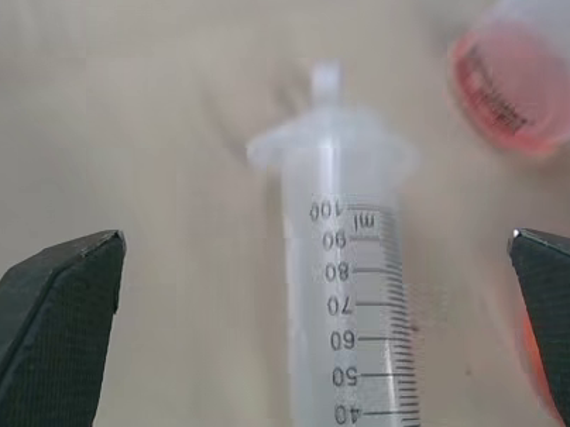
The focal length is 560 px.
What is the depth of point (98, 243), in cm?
8.7
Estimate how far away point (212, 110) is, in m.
0.19
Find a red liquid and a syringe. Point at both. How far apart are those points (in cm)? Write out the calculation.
Red liquid: pixel (531, 120), depth ~ 22.1 cm
Syringe: pixel (340, 162), depth ~ 17.3 cm
Gap across the image ~ 8.6 cm
Depth gap = 22.1 - 17.3 = 4.8 cm
Total distance = sqrt(gap across the image**2 + depth gap**2) = sqrt(8.6**2 + 4.8**2) = 9.8 cm
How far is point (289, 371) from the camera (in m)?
0.16
